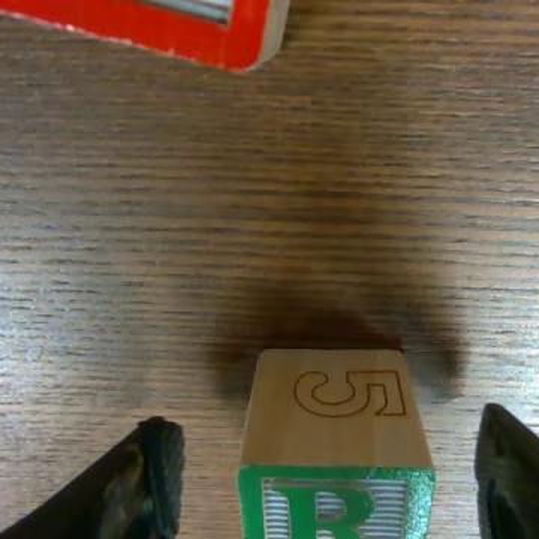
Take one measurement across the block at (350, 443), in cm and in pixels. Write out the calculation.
Real size: about 2.9 cm
Edges: (243, 443), (425, 443)
Size in the image = 425 - 243 = 182 px
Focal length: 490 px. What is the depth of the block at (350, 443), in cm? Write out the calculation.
Distance = focal length * real size / size in the image = 490 * 2.9 / 182 = 7.8 cm
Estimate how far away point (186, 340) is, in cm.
10.0
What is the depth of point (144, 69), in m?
0.08
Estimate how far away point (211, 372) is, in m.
0.10
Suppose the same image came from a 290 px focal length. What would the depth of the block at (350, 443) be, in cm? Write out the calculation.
Distance = focal length * real size / size in the image = 290 * 2.9 / 182 = 4.6 cm
